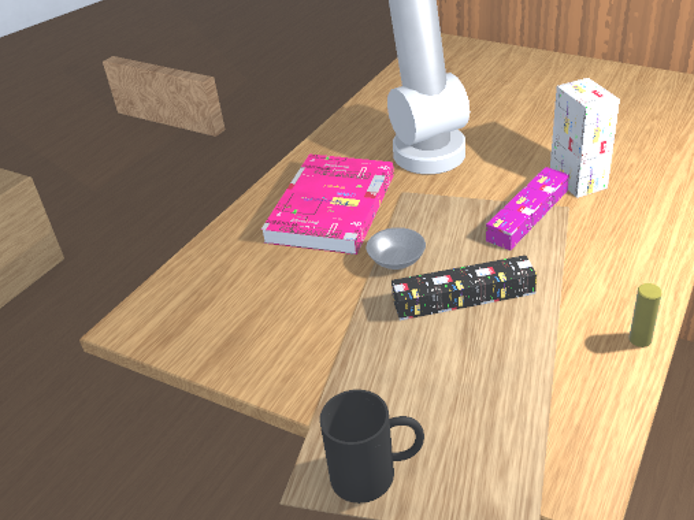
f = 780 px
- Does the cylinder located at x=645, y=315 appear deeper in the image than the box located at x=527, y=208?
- No.
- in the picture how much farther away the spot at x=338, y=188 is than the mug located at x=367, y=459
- 0.49 meters.
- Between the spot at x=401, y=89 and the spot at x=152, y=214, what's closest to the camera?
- The spot at x=401, y=89.
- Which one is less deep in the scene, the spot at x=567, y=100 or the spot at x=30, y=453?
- The spot at x=567, y=100.
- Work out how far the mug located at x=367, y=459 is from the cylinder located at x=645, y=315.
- 0.41 meters.
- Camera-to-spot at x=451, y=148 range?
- 1.37 meters.
